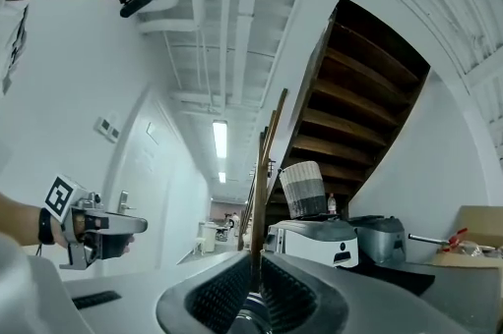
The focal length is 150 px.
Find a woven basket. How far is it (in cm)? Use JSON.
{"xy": [306, 189], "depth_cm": 111.6}
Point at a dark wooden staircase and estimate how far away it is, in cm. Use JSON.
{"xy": [374, 69], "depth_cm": 98.1}
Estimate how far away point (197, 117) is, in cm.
221.8
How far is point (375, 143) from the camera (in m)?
1.414
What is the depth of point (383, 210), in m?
1.438
